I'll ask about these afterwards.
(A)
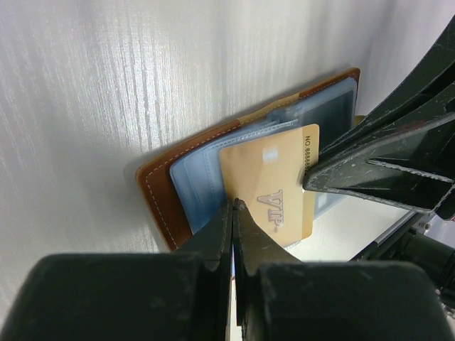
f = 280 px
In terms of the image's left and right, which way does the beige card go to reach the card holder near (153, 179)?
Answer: Left
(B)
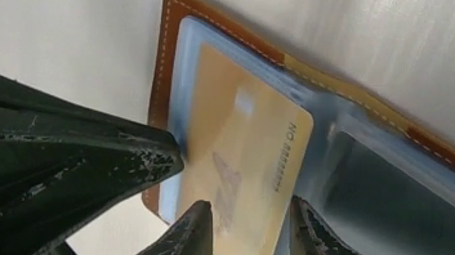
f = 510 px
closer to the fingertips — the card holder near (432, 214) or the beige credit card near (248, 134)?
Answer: The beige credit card
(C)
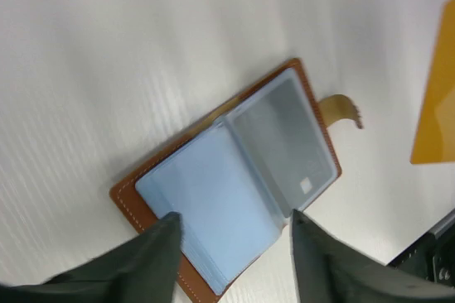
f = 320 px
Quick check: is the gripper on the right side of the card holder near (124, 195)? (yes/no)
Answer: Yes
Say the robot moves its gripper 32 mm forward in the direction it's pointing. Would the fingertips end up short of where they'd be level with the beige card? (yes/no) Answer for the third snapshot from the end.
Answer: No
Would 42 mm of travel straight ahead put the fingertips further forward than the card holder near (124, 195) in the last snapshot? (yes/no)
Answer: Yes
